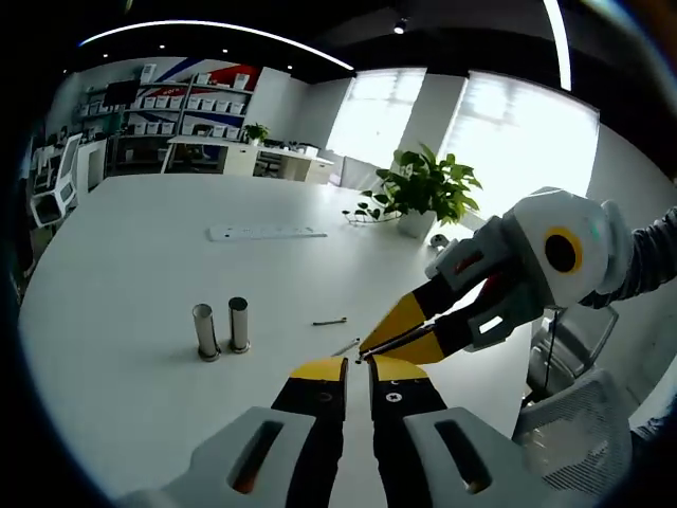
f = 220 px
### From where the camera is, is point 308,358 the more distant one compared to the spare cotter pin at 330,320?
no

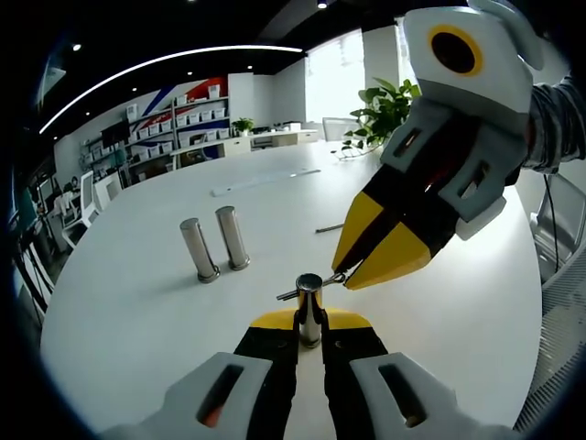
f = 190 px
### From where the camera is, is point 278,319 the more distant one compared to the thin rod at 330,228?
no

